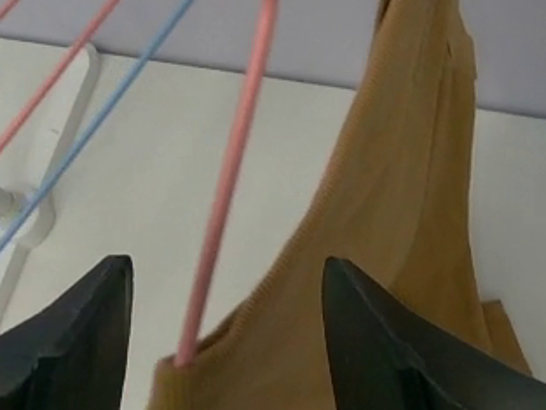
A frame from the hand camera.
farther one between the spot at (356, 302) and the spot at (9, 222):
The spot at (9, 222).
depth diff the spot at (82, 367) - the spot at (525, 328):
-0.427 m.
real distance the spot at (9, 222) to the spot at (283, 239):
0.250 m.
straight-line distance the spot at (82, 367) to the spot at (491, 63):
0.495 m.
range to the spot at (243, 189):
0.613 m.
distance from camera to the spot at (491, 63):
0.535 m.
